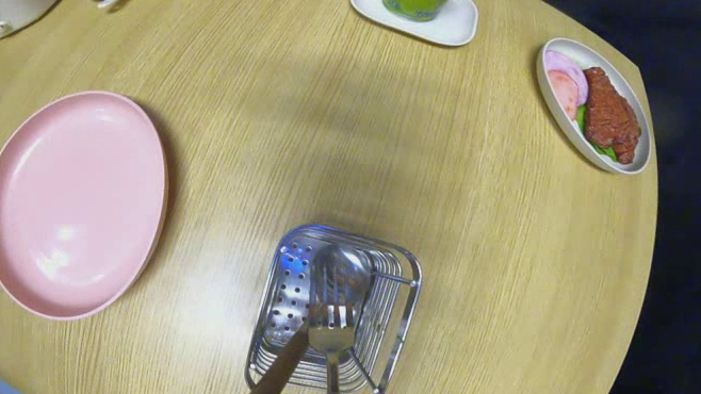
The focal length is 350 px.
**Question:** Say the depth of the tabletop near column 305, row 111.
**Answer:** That's 29.0 cm.

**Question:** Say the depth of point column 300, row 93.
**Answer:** That's 29.3 cm.

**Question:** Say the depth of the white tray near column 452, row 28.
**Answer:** That's 33.3 cm.

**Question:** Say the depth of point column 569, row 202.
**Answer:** That's 32.0 cm.

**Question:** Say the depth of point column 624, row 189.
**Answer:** That's 34.5 cm.

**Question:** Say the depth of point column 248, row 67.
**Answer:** That's 28.9 cm.

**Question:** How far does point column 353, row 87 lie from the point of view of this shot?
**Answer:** 30.3 cm from the camera.

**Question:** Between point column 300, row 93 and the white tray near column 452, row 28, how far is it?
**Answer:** Approximately 19.5 cm.

